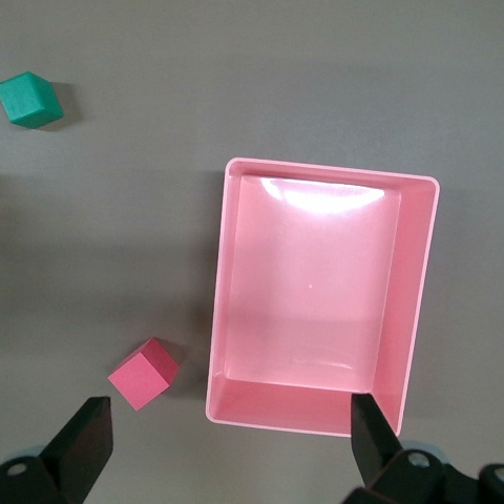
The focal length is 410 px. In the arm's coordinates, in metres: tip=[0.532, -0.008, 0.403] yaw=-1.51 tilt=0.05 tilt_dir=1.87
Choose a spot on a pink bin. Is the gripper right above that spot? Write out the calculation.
Pink bin: at (414, 293)
Going straight down, the gripper lands at: (263, 258)
Gap right in the picture ≈ 0.182 m
Gap up in the picture ≈ -0.031 m
Picture right, in the arm's axes = (cos(yaw), sin(yaw)) = (cos(-1.51), sin(-1.51)) = (0.061, -0.998)
Picture up, in the arm's axes = (-sin(yaw), cos(yaw)) = (0.998, 0.061)
Move = gap right · picture right + gap up · picture up = 0.182 · (0.061, -0.998) + (-0.031) · (0.998, 0.061) = (-0.020, -0.184) m
New position = tip + move = (0.532, -0.008) + (-0.020, -0.184) = (0.512, -0.192) m
Length of the move = √((-0.020)² + (-0.184)²) = 0.185 m
Lined up (within 0.02 m)? 0.185 ≥ 0.02, so no
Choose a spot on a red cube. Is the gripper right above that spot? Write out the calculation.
Red cube: at (143, 374)
Going straight down, the gripper lands at: (263, 258)
Gap right in the picture ≈ -0.158 m
Gap up in the picture ≈ -0.145 m
Picture right, in the arm's axes = (cos(yaw), sin(yaw)) = (cos(-1.51), sin(-1.51)) = (0.061, -0.998)
Picture up, in the arm's axes = (-sin(yaw), cos(yaw)) = (0.998, 0.061)
Move = gap right · picture right + gap up · picture up = -0.158 · (0.061, -0.998) + (-0.145) · (0.998, 0.061) = (-0.154, 0.149) m
New position = tip + move = (0.532, -0.008) + (-0.154, 0.149) = (0.378, 0.141) m
Length of the move = √((-0.154)² + 0.149²) = 0.214 m
Lined up (within 0.02 m)? 0.214 ≥ 0.02, so no
